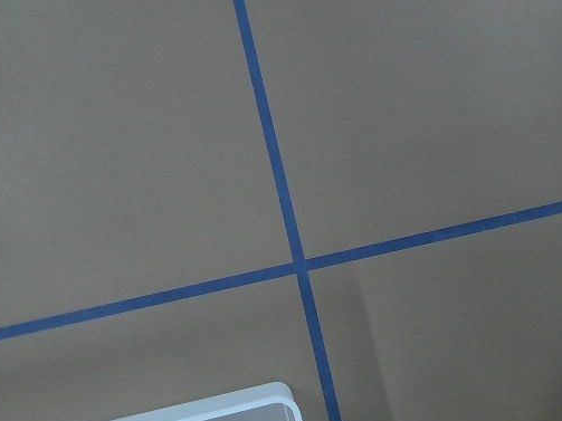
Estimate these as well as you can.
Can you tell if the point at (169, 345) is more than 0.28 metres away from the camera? yes
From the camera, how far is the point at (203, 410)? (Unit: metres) 0.420
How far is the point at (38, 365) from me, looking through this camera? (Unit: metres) 0.427
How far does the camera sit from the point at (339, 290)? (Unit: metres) 0.430
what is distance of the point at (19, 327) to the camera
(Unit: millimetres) 430
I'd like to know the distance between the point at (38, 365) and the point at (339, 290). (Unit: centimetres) 25.6
